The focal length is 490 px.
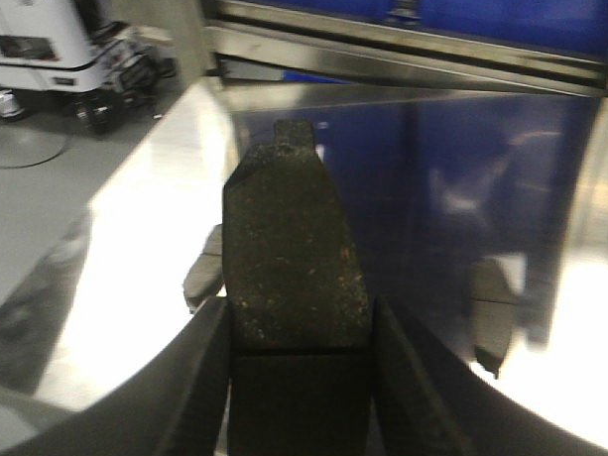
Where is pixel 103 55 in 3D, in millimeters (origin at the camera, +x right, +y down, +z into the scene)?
(-828, -717, 2012)

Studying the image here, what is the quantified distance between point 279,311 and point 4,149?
243.7cm

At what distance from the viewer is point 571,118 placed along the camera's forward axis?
1.958 ft

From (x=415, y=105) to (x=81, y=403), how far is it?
0.51 meters

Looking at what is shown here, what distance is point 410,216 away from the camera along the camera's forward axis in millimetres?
493

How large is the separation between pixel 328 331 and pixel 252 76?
71.9 cm

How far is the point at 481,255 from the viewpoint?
449mm

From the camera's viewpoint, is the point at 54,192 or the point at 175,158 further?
the point at 54,192

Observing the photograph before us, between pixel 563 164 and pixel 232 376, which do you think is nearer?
pixel 232 376

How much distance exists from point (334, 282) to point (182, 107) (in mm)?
626

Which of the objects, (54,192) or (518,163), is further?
(54,192)

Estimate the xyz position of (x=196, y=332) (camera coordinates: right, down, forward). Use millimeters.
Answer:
(-21, 20, 96)

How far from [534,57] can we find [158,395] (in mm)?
732

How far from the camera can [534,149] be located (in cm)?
55.9

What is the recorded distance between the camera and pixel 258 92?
2.328ft

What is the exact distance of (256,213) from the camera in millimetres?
125

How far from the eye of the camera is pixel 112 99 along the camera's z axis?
2183mm

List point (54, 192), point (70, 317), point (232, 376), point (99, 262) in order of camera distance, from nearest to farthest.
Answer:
point (232, 376) < point (70, 317) < point (99, 262) < point (54, 192)

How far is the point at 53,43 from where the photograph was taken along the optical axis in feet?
6.14

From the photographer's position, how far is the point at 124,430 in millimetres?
63

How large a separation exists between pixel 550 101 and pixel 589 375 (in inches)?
15.71

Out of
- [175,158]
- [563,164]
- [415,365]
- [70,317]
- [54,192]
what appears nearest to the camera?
[415,365]

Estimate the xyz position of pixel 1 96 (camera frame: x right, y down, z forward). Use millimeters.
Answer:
(-1372, -598, 2214)
